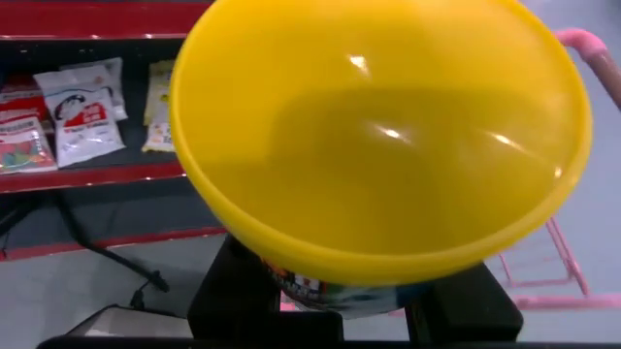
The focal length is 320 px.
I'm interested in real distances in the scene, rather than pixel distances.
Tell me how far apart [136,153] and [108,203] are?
47.4cm

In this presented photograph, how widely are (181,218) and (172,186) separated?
12.1cm

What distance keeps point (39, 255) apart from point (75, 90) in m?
0.654

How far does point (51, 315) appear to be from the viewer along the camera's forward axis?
1057 mm

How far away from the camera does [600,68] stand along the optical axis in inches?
19.68

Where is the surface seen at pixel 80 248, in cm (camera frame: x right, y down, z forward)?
(-75.3, 22.8, 105.3)

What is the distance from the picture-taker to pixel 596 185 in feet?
4.921

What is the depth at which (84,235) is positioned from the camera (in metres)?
1.054

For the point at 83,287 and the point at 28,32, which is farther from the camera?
the point at 83,287

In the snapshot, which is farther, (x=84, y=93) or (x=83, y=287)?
(x=83, y=287)

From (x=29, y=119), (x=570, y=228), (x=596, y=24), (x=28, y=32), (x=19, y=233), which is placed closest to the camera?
(x=28, y=32)

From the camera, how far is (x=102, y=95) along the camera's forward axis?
0.733 meters

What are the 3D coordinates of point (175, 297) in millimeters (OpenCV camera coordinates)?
(-459, 406, 1101)

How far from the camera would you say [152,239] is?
1080mm

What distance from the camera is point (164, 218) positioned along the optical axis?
1.093 m

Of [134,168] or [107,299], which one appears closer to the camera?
[134,168]

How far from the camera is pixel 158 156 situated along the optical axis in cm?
74.2

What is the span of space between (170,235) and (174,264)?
11.8 cm

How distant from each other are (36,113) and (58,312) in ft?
2.365

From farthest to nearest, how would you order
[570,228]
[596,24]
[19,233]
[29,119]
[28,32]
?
[596,24] → [570,228] → [19,233] → [29,119] → [28,32]

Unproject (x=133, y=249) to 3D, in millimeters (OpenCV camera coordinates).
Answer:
(-619, 249, 1129)

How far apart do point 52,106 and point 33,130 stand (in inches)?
2.57

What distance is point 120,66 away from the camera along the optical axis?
80.4cm
